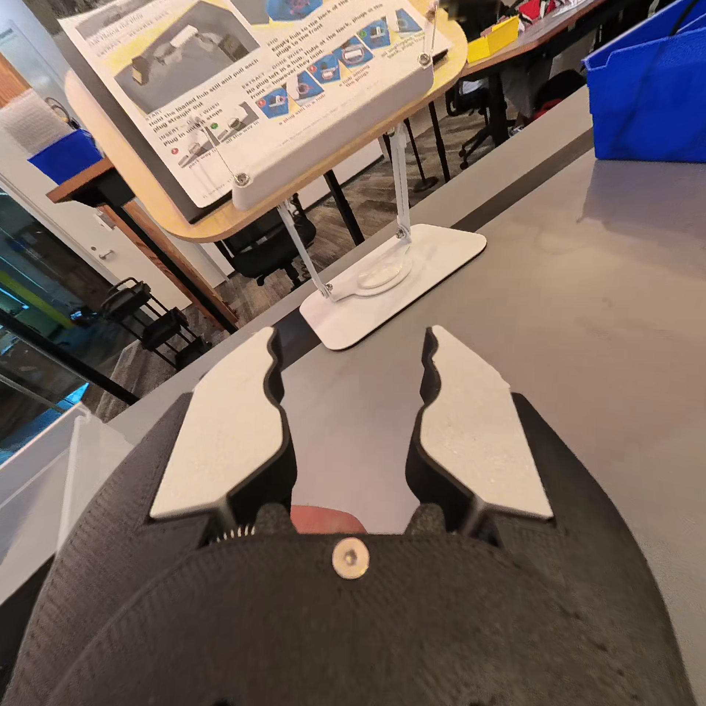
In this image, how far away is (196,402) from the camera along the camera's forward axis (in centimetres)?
8.5

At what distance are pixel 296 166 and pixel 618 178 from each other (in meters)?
0.34

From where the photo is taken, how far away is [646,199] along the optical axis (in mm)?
276

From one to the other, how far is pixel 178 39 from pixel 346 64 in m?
0.16

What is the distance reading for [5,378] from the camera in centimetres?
246.1

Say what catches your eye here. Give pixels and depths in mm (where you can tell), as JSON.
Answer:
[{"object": "instruction sheet", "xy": [229, 95], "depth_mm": 268}, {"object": "clear container", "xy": [38, 478]}, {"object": "white document stand", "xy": [393, 283], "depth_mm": 359}, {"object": "grey table", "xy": [535, 343], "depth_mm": 225}]

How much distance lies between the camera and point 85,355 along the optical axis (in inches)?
158.89

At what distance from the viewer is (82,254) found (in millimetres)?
3084

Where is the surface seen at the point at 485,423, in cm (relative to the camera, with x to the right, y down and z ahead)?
(3.5, 1.9, 7.9)

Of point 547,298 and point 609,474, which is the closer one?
point 609,474

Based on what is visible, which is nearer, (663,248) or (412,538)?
(412,538)

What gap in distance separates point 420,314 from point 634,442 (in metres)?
0.19

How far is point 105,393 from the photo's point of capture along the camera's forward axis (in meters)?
2.88

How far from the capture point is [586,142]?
15.64 inches

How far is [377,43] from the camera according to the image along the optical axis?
0.27 meters

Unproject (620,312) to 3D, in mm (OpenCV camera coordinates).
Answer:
(190, -29, 211)

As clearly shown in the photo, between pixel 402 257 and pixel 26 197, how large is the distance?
4071 mm

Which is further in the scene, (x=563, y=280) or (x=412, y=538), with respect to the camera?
(x=563, y=280)
